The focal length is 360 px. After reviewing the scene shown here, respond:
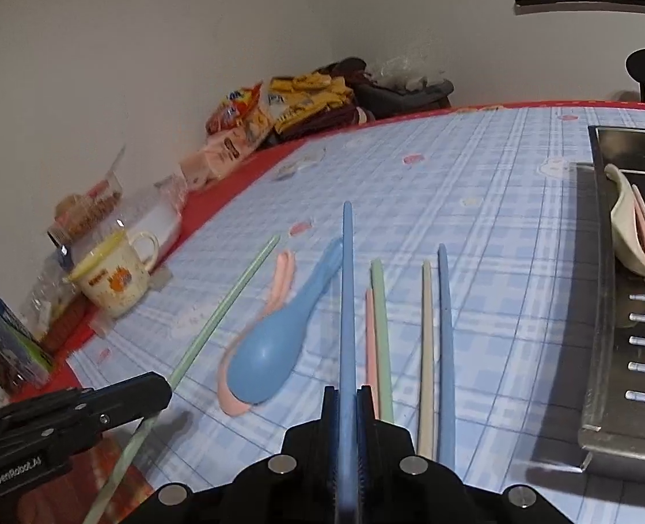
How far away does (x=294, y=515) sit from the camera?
6.1 centimetres

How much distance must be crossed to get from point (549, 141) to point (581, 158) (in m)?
0.058

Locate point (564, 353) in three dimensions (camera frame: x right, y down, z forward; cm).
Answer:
(11.5, 4.1, 13.6)

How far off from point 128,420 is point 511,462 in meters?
0.176

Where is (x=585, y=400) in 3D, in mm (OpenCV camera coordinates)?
(81, 40, 81)

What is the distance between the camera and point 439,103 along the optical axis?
3.448ft

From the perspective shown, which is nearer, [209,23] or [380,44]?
[209,23]

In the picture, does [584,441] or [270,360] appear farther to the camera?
[270,360]

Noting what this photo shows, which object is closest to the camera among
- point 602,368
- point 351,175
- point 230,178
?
point 602,368

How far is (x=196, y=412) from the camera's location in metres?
0.212

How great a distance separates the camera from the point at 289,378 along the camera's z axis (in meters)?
0.203

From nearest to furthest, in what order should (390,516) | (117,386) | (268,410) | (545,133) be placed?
1. (390,516)
2. (117,386)
3. (268,410)
4. (545,133)

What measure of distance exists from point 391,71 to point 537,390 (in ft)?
3.590

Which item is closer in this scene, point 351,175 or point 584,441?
point 584,441

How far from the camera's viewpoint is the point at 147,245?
44.4cm

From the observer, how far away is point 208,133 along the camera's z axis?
88.8 centimetres

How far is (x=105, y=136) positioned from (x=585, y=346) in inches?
36.25

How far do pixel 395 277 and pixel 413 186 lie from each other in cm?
14.2

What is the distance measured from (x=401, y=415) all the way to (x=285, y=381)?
0.077 meters

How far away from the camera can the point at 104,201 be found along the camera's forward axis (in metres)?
0.468

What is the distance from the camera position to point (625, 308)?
13.4cm

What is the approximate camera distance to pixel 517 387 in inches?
5.34

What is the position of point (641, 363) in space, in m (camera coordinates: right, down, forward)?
(0.146, 0.041, 0.108)
